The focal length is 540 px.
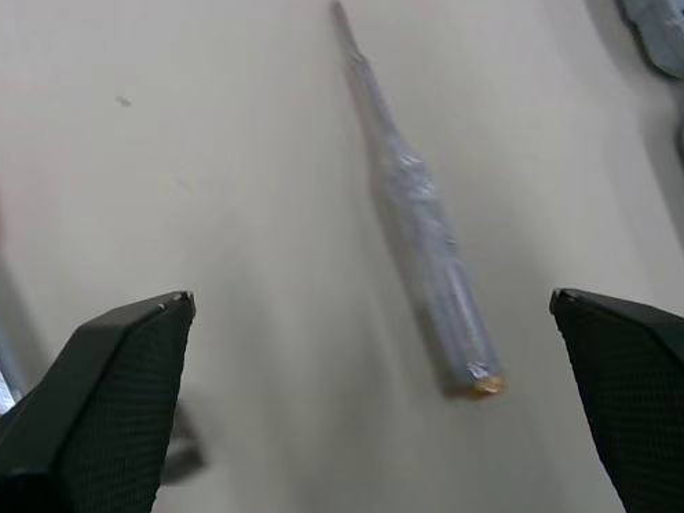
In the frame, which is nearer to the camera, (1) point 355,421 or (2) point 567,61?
(1) point 355,421

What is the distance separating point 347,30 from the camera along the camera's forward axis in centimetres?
18.0

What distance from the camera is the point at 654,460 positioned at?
7.1 cm

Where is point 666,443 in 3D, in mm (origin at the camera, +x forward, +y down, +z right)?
(69, 24, 41)

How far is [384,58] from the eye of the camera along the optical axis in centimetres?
18.0

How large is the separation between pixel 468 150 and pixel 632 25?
83 millimetres

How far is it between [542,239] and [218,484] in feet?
0.40

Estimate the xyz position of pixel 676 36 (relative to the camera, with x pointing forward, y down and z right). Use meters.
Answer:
(0.186, -0.075, 0.114)

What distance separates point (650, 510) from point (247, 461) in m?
0.10

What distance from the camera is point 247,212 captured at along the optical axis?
0.532 ft

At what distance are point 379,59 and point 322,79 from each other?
0.81 inches

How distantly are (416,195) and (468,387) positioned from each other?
0.200 feet

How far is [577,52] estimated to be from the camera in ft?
0.63

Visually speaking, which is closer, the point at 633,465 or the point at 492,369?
the point at 633,465

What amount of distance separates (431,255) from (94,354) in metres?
0.12

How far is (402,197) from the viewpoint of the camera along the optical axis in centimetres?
17.2

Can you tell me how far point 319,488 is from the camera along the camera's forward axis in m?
0.15

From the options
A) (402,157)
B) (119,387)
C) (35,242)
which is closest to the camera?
(119,387)

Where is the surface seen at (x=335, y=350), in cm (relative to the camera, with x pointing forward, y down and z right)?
(15.9, 2.8, -0.2)

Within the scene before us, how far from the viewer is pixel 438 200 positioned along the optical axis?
0.17 meters

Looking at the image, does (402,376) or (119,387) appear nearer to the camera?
(119,387)

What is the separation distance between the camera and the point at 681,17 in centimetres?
18.5

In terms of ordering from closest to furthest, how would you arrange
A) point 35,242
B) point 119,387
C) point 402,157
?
1. point 119,387
2. point 35,242
3. point 402,157
